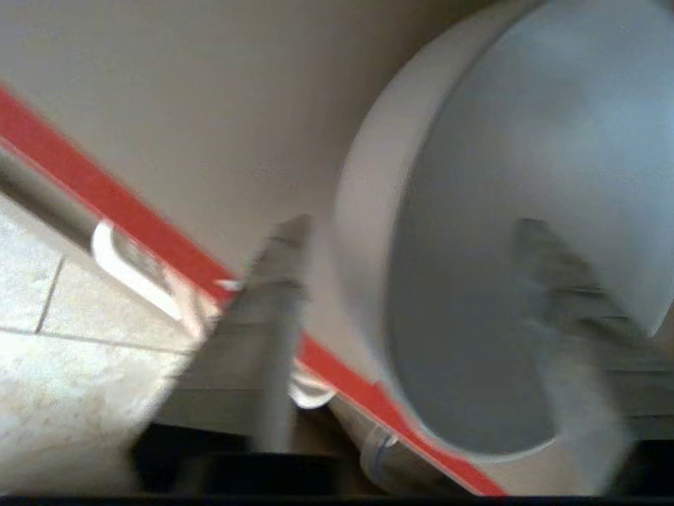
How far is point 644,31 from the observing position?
0.353 feet

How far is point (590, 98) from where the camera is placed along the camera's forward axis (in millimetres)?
126

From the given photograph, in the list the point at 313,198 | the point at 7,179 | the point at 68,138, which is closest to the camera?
the point at 68,138

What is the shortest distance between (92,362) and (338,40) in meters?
0.608

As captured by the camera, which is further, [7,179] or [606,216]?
[7,179]

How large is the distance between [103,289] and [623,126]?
60.1cm

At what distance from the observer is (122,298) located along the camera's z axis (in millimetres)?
600

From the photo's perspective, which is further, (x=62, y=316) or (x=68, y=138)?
(x=62, y=316)

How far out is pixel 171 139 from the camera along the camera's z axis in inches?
4.49

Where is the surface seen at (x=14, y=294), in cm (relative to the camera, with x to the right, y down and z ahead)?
(-36.8, 4.7, 54.6)

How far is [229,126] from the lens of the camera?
0.119 m

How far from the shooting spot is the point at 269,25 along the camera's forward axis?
11.5 centimetres

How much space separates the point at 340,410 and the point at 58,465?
384 mm

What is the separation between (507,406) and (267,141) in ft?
0.326

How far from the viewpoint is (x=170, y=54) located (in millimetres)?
108

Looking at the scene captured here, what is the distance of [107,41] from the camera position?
4.05 inches

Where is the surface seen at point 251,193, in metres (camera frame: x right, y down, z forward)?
(-0.023, -0.016, 0.127)

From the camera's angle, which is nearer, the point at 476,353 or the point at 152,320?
the point at 476,353

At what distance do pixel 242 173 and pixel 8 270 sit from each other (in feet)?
1.767

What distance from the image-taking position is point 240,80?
116 millimetres

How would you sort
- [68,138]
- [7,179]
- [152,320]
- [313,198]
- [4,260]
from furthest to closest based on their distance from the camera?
[152,320] → [4,260] → [7,179] → [313,198] → [68,138]

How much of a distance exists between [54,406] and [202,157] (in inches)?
24.25

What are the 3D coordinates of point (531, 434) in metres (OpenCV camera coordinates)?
(0.053, 0.050, 0.118)
